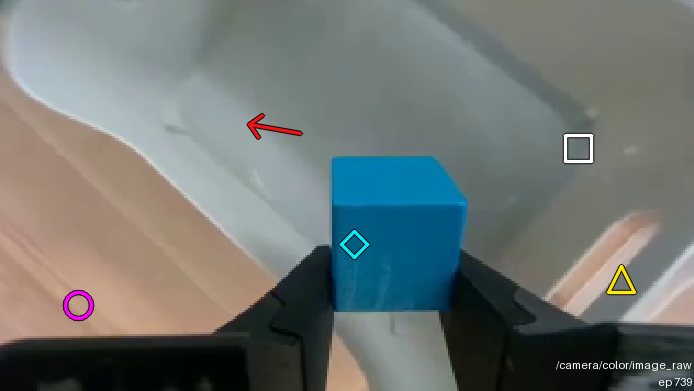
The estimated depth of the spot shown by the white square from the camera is seventeen centimetres.
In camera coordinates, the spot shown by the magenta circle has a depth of twenty centimetres.
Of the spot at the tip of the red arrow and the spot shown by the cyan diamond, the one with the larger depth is the spot at the tip of the red arrow.
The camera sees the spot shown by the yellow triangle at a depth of seventeen centimetres.
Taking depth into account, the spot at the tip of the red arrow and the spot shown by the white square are sixteen centimetres apart.
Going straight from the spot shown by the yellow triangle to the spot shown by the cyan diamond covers sixteen centimetres.
